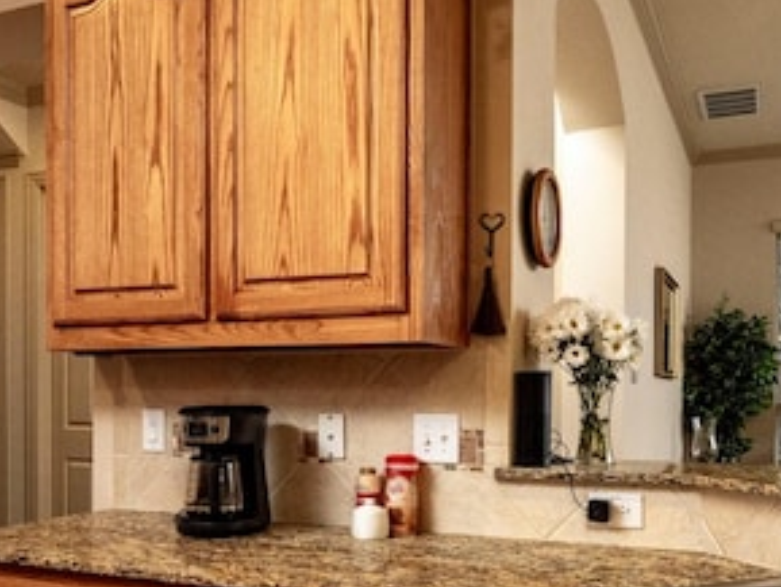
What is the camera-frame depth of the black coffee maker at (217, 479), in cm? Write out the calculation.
Edges: (223, 405), (223, 536)
Actual size across the line of sight ≈ 31.5 cm
Size in pixels = 536 − 405 = 131 px
Focal length ≈ 860 px
Distance = focal length × actual size ÷ size in pixels = 860 × 31.5 ÷ 131 = 206.8 cm
